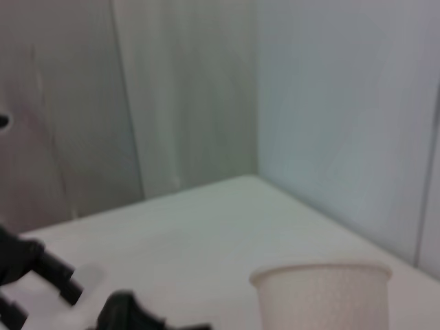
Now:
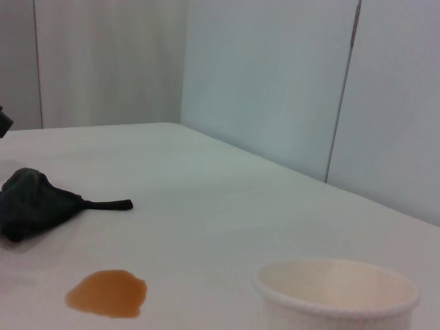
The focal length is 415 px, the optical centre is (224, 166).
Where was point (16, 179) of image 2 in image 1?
[108, 316]
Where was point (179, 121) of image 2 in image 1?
[257, 172]
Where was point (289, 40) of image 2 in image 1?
[362, 111]
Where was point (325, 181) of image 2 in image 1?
[415, 264]
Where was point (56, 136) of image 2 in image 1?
[143, 217]
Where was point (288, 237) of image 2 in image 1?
out of view
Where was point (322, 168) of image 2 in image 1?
[410, 248]
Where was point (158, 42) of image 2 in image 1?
[231, 83]
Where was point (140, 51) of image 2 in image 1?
[215, 91]
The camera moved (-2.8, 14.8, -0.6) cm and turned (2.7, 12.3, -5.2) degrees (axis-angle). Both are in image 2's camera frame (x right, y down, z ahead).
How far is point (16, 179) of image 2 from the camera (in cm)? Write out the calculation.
Match in image 1: (108, 316)
Lens distortion: small
Without the rotation = (108, 316) rotated by (-2.7, -12.3, 5.2) degrees = (-15, 337)
Shift in y = 337 - 179 = 158 px
Pixels from centre = 337 - 166 = 171 px
Depth = (focal length · move down - pixels from centre · move ahead) / shift = (415 · 14.8 - 171 · (-0.6)) / 158 = (6142 - (-102.6)) / 158 = 6244.6 / 158 = 39.5 cm
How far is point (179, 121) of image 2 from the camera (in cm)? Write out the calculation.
Match in image 1: (257, 172)
Lens distortion: small
Without the rotation = (257, 172) rotated by (-2.7, -12.3, 5.2) degrees = (166, 191)
Shift in y = 191 - 121 = 70 px
Pixels from centre = 191 - 166 = 25 px
Depth = (focal length · move down - pixels from centre · move ahead) / shift = (415 · 14.8 - 25 · (-0.6)) / 70 = (6142 - (-15)) / 70 = 6157 / 70 = 88.0 cm
